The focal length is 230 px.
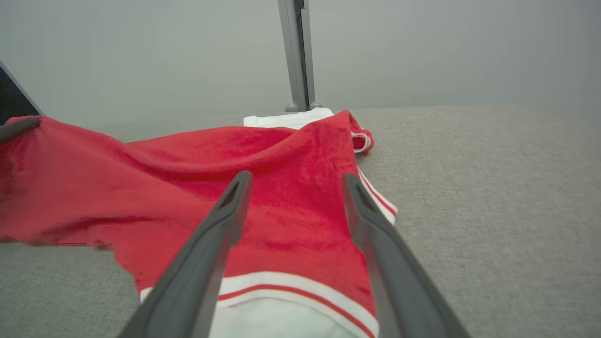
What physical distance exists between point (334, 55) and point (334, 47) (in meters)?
0.017

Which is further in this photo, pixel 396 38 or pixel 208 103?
pixel 208 103

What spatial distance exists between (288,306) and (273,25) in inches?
22.96

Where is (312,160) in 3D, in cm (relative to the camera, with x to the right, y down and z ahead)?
(1.1, -0.5, 19.7)

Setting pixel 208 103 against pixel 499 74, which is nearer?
pixel 499 74

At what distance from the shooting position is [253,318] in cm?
12.9

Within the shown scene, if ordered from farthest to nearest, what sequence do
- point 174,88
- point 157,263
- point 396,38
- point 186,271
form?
point 174,88 → point 396,38 → point 157,263 → point 186,271

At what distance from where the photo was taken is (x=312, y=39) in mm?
544

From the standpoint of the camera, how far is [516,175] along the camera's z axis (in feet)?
0.676

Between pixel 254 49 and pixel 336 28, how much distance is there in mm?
208

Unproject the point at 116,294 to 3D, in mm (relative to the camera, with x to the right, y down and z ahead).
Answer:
(-133, 93, 160)

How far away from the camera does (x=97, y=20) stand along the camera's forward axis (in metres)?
0.581

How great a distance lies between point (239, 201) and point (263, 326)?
0.279 feet

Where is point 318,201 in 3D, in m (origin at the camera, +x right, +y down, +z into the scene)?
(0.016, 0.028, 0.184)

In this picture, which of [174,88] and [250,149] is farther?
[174,88]

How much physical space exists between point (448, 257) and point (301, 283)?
4.08 inches

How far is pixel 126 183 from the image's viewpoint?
20.9 centimetres

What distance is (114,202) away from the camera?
0.645 feet

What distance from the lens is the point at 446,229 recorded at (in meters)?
0.171

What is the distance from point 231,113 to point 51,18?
55.6cm

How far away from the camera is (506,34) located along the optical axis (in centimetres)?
46.6

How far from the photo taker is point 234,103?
680 mm

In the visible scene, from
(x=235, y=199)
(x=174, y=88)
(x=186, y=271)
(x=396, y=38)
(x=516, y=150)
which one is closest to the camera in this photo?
(x=186, y=271)
